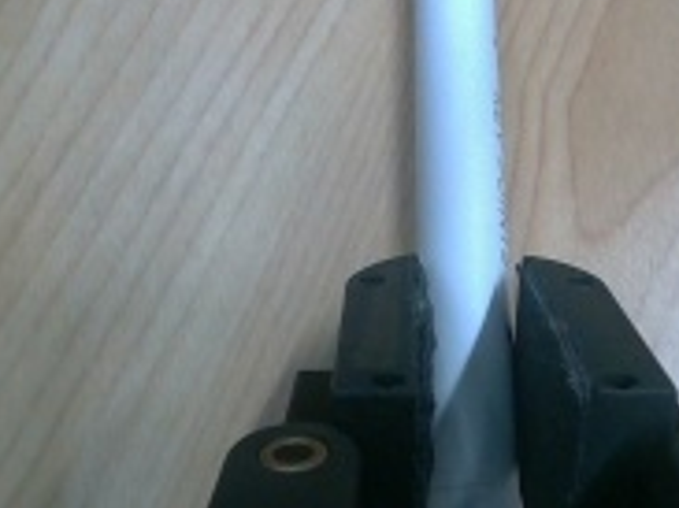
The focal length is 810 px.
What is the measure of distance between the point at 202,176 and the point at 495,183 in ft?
0.15

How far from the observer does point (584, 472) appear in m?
0.07

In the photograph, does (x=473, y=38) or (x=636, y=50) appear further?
(x=636, y=50)

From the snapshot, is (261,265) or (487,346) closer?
(487,346)

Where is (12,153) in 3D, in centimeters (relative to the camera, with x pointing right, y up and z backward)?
(-5.0, 1.5, -12.9)

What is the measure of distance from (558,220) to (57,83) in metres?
0.08

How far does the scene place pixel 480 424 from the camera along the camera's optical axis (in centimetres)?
9.2

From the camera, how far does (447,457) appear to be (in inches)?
3.57

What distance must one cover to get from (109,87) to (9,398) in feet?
0.17

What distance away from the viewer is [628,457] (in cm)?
7.3

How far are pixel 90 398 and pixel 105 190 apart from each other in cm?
3.2

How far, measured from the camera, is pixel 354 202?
12.4 centimetres

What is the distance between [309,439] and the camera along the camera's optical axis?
0.241 ft

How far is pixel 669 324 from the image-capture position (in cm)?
11.3

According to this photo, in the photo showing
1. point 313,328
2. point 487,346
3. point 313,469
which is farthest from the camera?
point 313,328

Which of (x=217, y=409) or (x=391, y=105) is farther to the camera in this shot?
(x=391, y=105)

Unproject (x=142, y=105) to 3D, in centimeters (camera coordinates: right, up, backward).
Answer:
(-3.1, 2.3, -13.2)

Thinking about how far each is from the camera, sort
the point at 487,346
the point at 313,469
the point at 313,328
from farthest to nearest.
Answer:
the point at 313,328
the point at 487,346
the point at 313,469

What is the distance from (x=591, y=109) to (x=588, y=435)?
0.235ft

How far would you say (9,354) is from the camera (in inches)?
4.51

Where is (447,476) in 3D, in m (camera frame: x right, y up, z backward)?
(0.012, -0.025, -0.090)

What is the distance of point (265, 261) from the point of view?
120 millimetres

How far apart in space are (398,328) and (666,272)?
5.3cm
